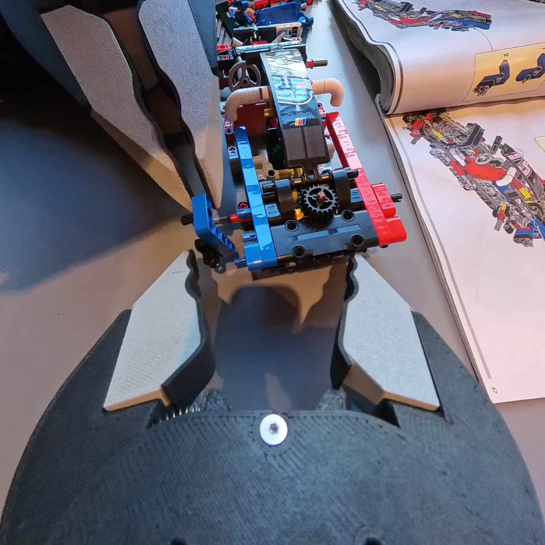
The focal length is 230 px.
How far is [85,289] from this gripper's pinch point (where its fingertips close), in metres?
0.134

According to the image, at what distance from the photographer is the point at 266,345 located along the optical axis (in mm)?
149

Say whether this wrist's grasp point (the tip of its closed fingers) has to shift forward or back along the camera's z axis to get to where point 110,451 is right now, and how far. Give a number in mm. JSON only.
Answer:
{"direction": "back", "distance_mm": 103}

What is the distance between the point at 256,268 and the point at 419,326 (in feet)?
0.248

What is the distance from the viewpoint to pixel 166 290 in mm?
97

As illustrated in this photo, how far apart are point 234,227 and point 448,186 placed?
0.178 m

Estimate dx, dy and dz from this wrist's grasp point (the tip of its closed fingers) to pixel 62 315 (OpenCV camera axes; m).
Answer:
(-0.142, 0.043, 0.002)

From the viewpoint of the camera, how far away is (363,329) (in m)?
0.080

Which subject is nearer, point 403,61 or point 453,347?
point 453,347

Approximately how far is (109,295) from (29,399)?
71 mm

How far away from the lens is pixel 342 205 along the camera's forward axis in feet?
0.431

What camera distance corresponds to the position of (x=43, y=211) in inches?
7.22

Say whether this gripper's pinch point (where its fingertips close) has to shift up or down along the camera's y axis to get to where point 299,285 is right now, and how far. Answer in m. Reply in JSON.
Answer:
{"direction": "down", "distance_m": 0.024}

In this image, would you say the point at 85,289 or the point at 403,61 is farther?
the point at 403,61

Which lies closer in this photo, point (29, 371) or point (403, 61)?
point (29, 371)

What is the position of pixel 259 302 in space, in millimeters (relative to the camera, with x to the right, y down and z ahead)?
(-9, 21, 159)

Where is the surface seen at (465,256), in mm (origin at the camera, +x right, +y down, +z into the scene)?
(141, -12, 167)

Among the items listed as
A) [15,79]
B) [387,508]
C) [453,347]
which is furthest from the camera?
[15,79]

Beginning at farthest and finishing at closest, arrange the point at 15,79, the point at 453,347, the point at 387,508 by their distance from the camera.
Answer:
the point at 15,79 → the point at 453,347 → the point at 387,508

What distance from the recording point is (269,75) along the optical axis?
135mm

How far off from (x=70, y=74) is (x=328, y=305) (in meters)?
0.180

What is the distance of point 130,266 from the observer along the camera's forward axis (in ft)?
0.551

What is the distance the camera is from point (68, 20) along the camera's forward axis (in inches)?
3.98

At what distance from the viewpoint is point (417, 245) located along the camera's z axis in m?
0.176

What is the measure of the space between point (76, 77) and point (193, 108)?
51mm

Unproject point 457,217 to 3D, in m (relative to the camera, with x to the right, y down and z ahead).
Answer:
(0.144, -0.043, 0.178)

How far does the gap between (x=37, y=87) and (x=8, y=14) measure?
0.181 meters
